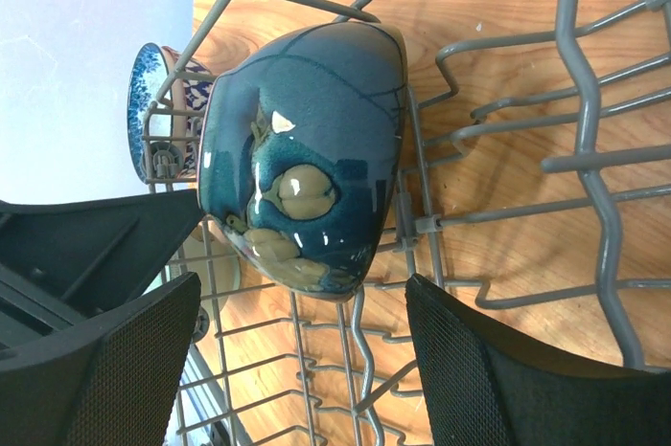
**Question:** Judging by the image, how wide do you think the bowl at pixel (x=309, y=163) is in centimeters? Leave out the unit. Not visible? Then just say "NOT_FOUND".
**Answer:** 7.2

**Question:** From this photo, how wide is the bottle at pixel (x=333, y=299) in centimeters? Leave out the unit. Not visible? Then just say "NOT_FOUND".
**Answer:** NOT_FOUND

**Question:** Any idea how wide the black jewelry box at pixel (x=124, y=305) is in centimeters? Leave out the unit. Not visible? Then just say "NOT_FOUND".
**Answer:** NOT_FOUND

